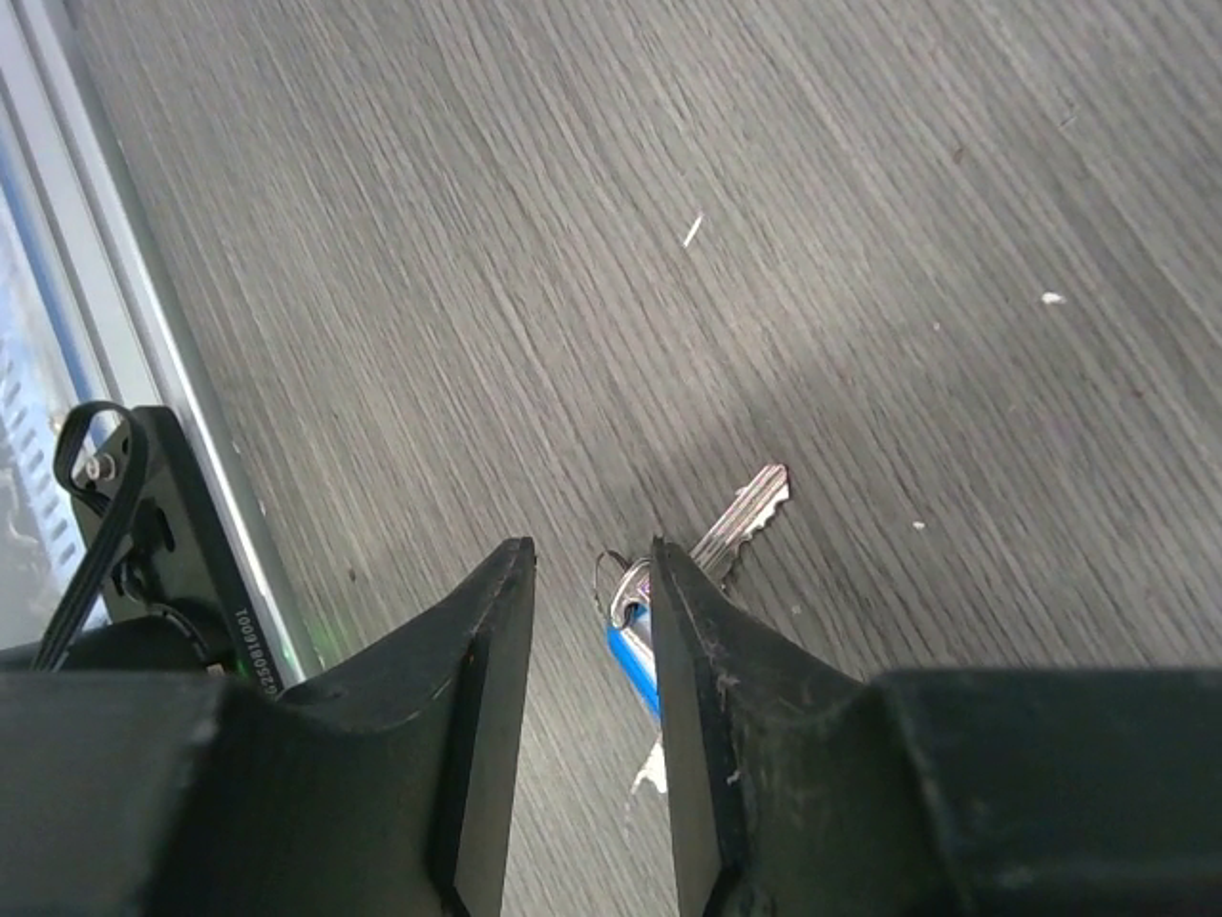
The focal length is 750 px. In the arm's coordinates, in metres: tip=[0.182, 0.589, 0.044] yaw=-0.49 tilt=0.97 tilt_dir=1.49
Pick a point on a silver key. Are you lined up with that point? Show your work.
Silver key: pixel (760, 497)
Going straight down, the gripper lands at: (646, 544)
Error right in the picture ≈ 0.027 m
Error up in the picture ≈ 0.011 m
Picture right, in the arm's axes = (cos(yaw), sin(yaw)) = (cos(-0.49), sin(-0.49)) = (0.882, -0.471)
Picture up, in the arm's axes = (-sin(yaw), cos(yaw)) = (0.471, 0.882)
Move = error right × picture right + error up × picture up = 0.027 × (0.882, -0.471) + 0.011 × (0.471, 0.882) = (0.029, -0.003) m
Target = tip + move = (0.182, 0.589) + (0.029, -0.003) = (0.211, 0.586) m
Length of the move = √(0.029² + (-0.003)²) = 0.029 m
Lined up (within 0.02 m)? 0.029 ≥ 0.02, so no
